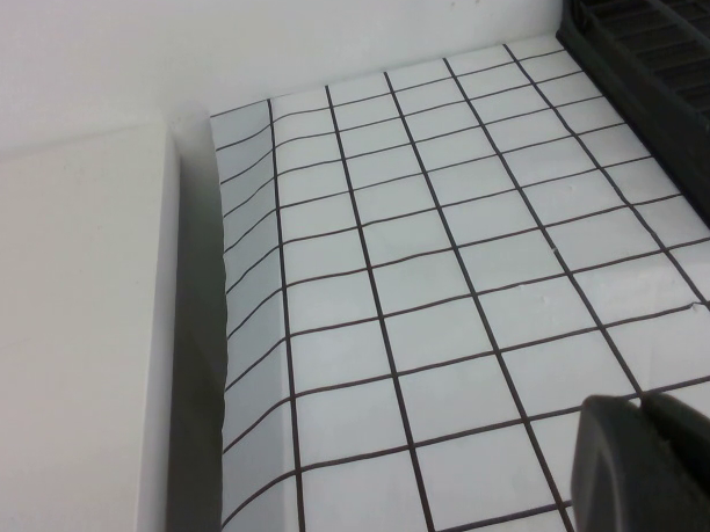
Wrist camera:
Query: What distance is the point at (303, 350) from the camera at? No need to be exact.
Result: It's 13 in away.
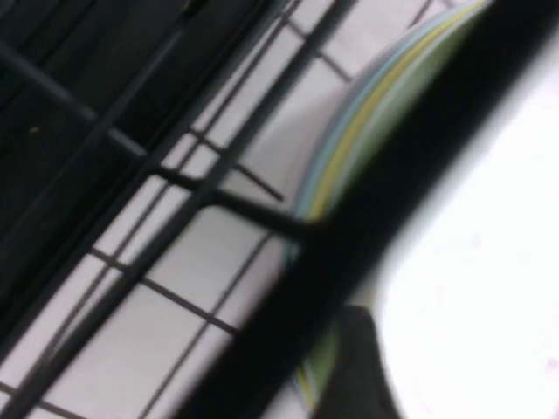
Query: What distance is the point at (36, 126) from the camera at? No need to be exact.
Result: It's 6 in away.
